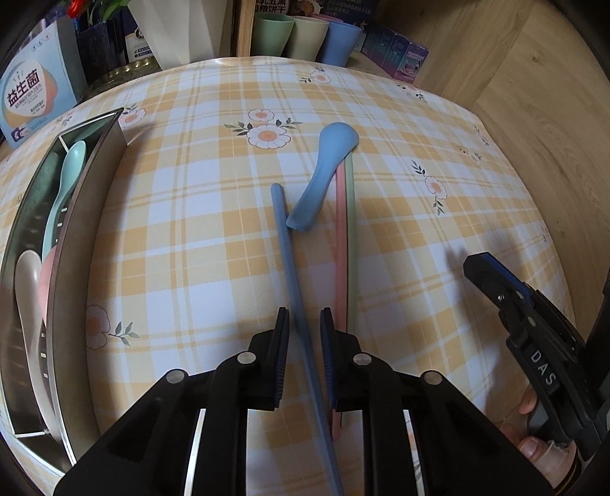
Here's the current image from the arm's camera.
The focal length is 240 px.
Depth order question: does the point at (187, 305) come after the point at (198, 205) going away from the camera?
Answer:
No.
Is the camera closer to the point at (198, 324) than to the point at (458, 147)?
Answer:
Yes.
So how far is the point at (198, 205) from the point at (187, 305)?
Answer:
Approx. 71 millimetres.
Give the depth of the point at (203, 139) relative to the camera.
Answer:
Approx. 181 millimetres.
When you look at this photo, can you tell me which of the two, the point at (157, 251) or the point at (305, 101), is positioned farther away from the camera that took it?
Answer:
The point at (305, 101).
